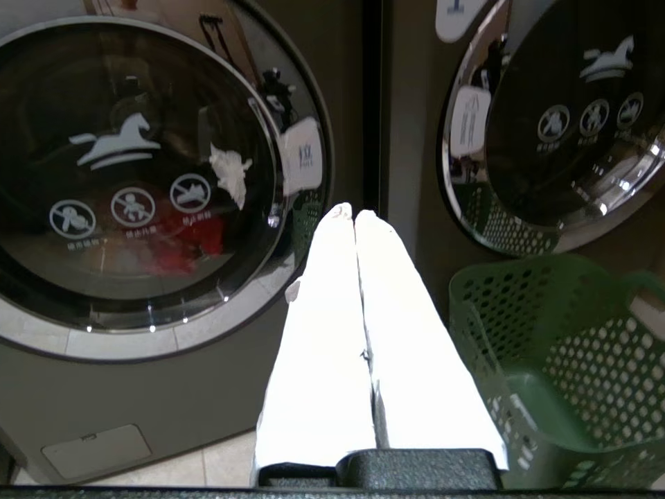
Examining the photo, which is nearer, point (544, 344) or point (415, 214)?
point (415, 214)

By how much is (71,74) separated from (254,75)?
199 mm

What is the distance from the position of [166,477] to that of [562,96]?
0.947 meters

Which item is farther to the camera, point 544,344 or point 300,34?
point 544,344

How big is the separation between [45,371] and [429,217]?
0.641 meters

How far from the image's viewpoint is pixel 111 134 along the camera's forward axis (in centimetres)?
52.1

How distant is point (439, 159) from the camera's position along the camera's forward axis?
68.5 centimetres

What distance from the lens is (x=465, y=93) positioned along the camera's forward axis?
629 mm

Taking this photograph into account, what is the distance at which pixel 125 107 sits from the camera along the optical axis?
51.0 centimetres

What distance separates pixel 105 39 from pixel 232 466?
0.751 metres

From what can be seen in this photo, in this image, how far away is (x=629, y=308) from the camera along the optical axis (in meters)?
0.763

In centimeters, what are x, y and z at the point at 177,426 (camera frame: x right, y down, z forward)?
(-28.8, 32.7, 81.6)

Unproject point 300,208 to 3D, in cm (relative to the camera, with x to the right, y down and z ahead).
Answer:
(-4.9, -6.1, 66.9)

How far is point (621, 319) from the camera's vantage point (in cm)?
77.7

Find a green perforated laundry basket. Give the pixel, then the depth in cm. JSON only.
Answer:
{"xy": [581, 367], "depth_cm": 87.4}

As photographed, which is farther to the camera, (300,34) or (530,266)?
(530,266)

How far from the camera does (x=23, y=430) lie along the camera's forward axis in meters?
0.704

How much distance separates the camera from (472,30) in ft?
1.910
